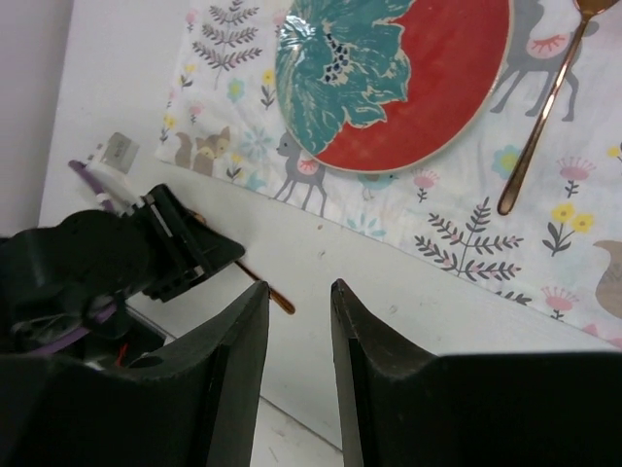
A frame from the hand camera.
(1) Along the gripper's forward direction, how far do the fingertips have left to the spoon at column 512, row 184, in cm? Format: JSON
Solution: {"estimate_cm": 14.5}
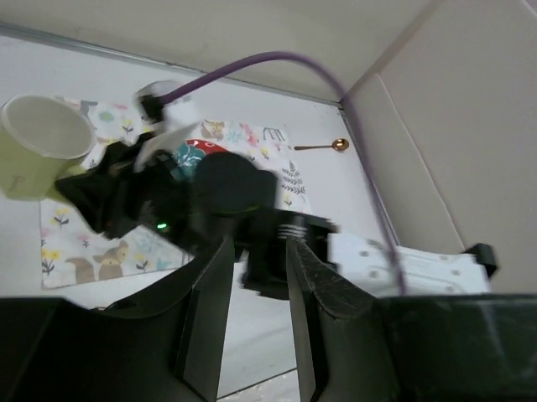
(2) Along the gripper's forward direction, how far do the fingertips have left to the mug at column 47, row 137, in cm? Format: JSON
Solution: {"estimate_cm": 21.2}
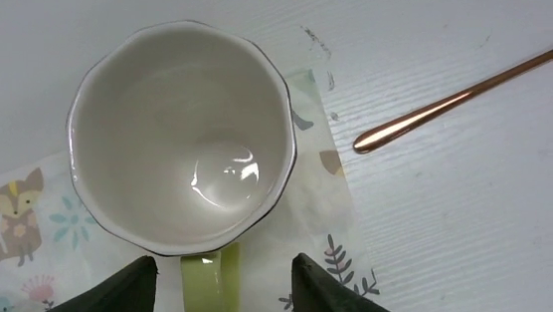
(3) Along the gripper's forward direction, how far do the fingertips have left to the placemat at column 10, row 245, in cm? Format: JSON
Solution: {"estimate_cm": 7.4}
